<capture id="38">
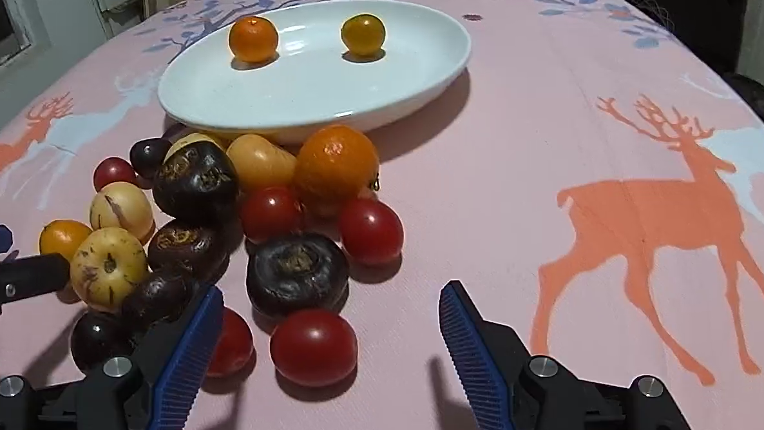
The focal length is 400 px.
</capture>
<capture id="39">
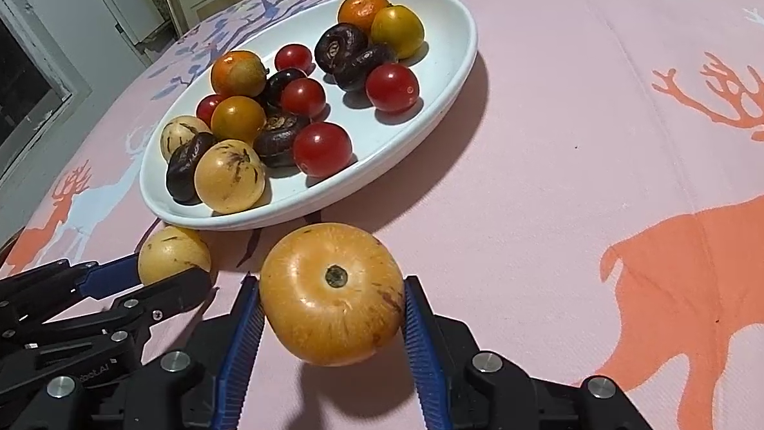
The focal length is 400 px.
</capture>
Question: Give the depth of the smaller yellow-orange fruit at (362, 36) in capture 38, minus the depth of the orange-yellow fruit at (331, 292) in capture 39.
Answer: 22.1 cm

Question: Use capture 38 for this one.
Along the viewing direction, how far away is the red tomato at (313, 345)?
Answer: approx. 12.8 cm

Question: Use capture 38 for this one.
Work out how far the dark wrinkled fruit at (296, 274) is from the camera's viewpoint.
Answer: approx. 15.7 cm

